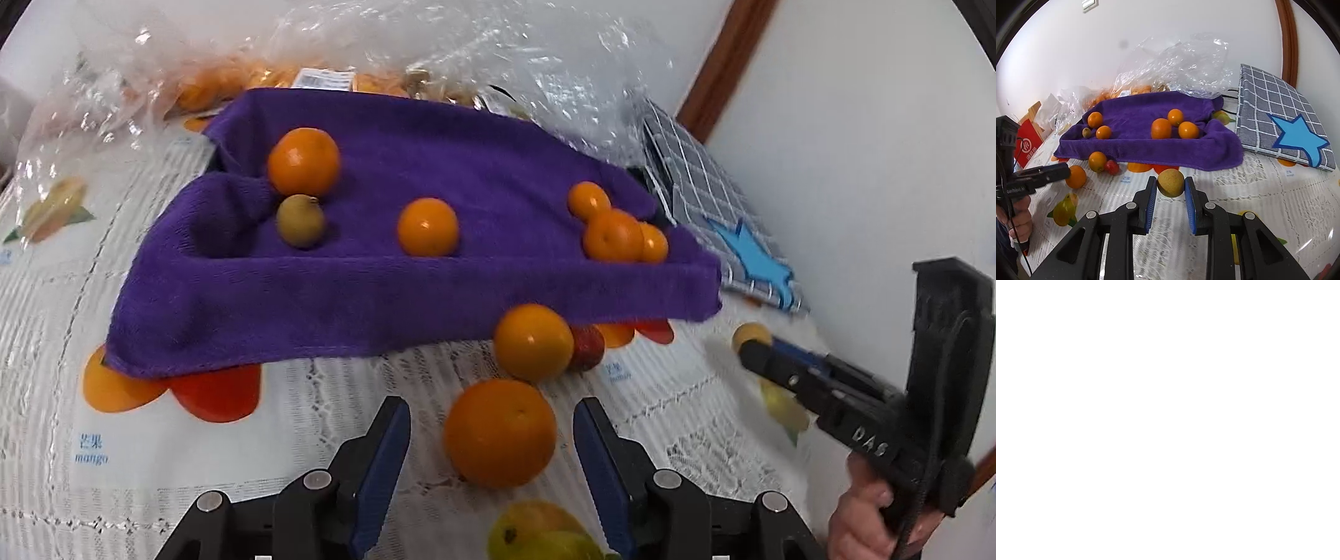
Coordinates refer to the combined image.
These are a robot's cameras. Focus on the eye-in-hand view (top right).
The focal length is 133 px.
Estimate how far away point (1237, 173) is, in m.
0.161
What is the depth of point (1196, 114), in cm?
28.3
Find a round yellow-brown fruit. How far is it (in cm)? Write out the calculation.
Position in the image: (1170, 183)
Endpoints: (1170, 168), (1170, 197)
Size in the image = 197 − 168 = 29 px
Physical size ≈ 2.6 cm
Distance from the camera = focal length × physical size / size in the image = 133 × 2.6 / 29 = 11.9 cm
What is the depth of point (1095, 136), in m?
0.274
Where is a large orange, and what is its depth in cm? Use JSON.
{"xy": [1076, 176], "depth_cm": 16.3}
